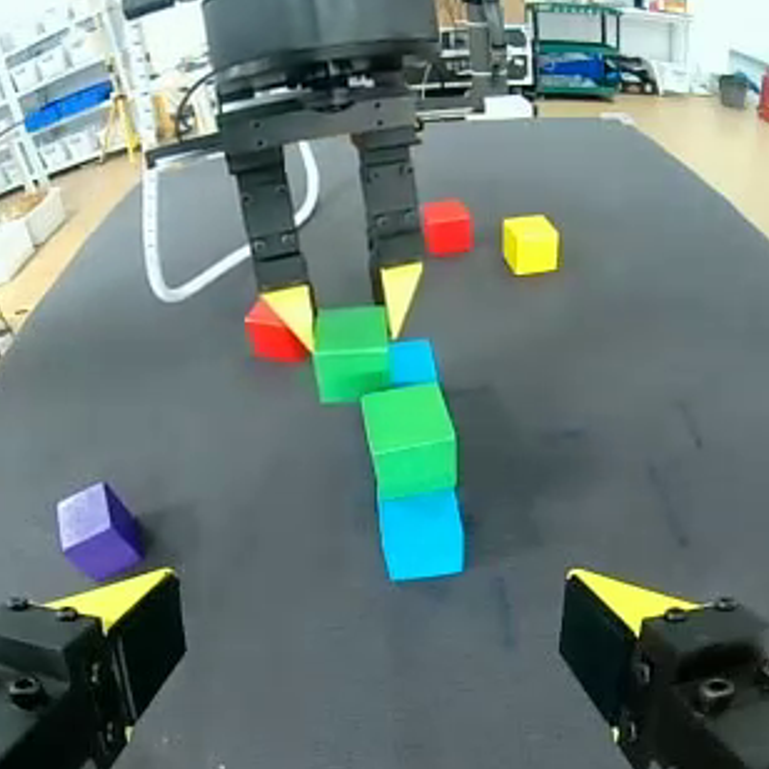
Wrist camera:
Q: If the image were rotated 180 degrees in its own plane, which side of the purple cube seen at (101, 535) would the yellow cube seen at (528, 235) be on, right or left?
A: left
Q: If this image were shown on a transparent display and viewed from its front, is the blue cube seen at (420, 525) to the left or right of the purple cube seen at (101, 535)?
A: right
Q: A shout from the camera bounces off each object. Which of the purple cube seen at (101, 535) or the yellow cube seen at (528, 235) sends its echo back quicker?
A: the purple cube
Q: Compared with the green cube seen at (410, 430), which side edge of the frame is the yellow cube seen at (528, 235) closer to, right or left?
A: right
